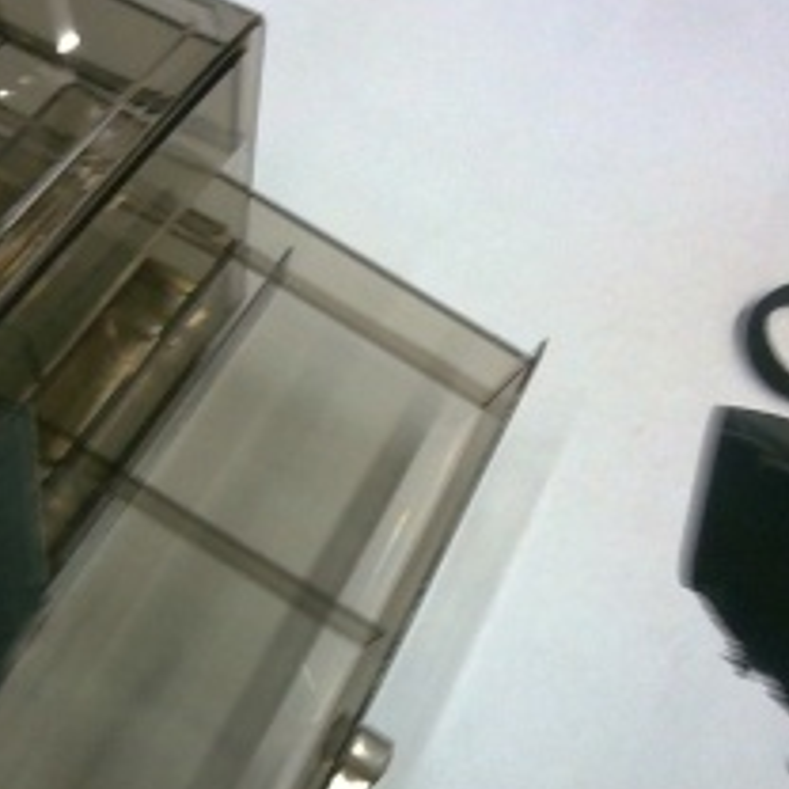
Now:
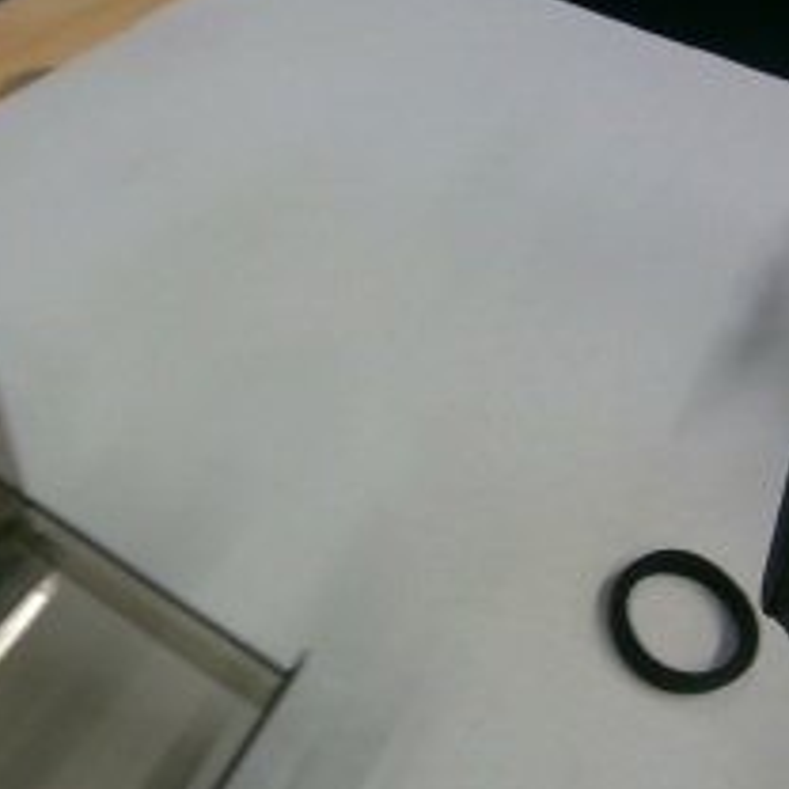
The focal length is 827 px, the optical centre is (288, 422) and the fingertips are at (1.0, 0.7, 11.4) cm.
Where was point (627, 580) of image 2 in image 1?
[762, 310]
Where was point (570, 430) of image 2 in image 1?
[701, 178]
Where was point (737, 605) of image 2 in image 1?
out of view
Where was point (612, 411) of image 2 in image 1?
[738, 160]
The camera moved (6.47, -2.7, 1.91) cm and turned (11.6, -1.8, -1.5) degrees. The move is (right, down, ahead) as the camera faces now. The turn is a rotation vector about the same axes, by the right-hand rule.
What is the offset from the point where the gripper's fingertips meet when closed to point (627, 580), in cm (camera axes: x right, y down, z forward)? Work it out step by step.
In image 1: (762, 310)
Lens distortion: small
With the camera's turn undone = (762, 310) rotated by (-11.6, 1.8, 1.5) degrees = (795, 491)
Shift in x = 795 - 627 = 168 px
Pixels from centre = 795 - 288 = 507 px
Depth = (focal length * move right - pixels from centre * move ahead) / shift = (827 * 6.47 - 507 * 1.91) / 168 = (5350.69 - 968.37) / 168 = 4382.32 / 168 = 26.1 cm
Right of the camera = (x - centre x) * depth / focal length = (627 - 288) * 26.1 / 827 = 10.7 cm
Down from the camera = (y - centre y) * depth / focal length = (580 - 422) * 26.1 / 827 = 5.0 cm
Offset = (right, down, depth) - fingertips = (10.7, 5.0, 26.1) - (1.0, 0.7, 11.4) = (9.7, 4.3, 14.7) cm
Would closing now pinch that exact spot? no
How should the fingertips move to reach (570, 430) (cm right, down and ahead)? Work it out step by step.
In image 1: (701, 178)
Lens distortion: small
With the camera's turn undone = (701, 178) rotated by (-11.6, 1.8, 1.5) degrees = (722, 360)
Shift in x = 722 - 570 = 152 px
Pixels from centre = 722 - 288 = 434 px
Depth = (focal length * move right - pixels from centre * move ahead) / shift = (827 * 6.47 - 434 * 1.91) / 152 = (5350.69 - 828.94) / 152 = 4521.75 / 152 = 29.7 cm
Right of the camera = (x - centre x) * depth / focal length = (570 - 288) * 29.7 / 827 = 10.1 cm
Down from the camera = (y - centre y) * depth / focal length = (430 - 422) * 29.7 / 827 = 0.3 cm
Offset = (right, down, depth) - fingertips = (10.1, 0.3, 29.7) - (1.0, 0.7, 11.4) = (9.1, -0.4, 18.3) cm
Would closing now pinch that exact spot? no
